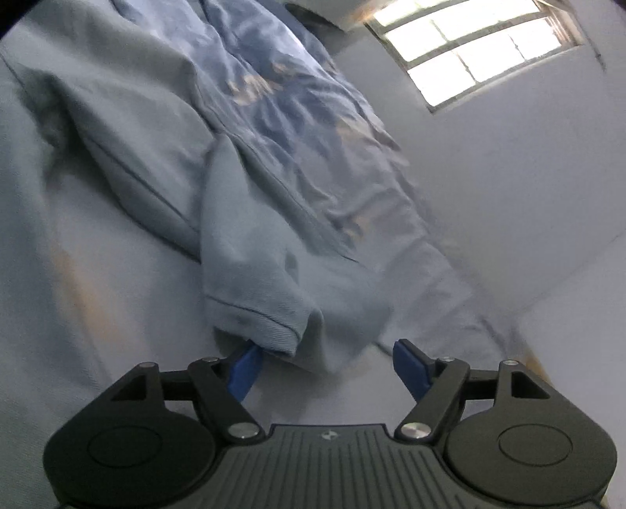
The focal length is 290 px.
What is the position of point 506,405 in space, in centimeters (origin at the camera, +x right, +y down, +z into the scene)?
(4.8, 3.5, 6.3)

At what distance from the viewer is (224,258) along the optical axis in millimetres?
173

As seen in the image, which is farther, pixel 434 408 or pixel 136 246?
pixel 136 246

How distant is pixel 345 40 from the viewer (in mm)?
899

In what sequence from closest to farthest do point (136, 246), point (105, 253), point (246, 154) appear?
1. point (105, 253)
2. point (136, 246)
3. point (246, 154)

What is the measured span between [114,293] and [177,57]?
0.314 metres

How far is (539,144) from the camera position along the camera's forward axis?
0.997m

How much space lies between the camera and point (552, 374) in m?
0.963

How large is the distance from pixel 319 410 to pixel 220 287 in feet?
0.509

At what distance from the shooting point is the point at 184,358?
6.15 inches

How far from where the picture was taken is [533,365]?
1023 mm

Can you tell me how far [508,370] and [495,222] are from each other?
1336 mm

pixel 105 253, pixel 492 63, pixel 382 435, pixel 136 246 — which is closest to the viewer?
pixel 382 435

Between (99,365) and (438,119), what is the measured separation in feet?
4.171

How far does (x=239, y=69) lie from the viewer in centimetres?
48.6

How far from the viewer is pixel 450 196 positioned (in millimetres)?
1150

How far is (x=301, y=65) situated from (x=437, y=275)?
2.253 feet

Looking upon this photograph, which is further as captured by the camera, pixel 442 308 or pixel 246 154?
pixel 442 308

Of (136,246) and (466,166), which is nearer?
(136,246)

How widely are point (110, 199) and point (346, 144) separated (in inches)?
23.00

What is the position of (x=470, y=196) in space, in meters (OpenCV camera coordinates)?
(0.622, -0.340, 1.143)

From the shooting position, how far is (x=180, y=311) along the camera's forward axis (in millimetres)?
173

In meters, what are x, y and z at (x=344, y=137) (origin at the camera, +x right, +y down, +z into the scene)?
(0.038, -0.325, 0.644)
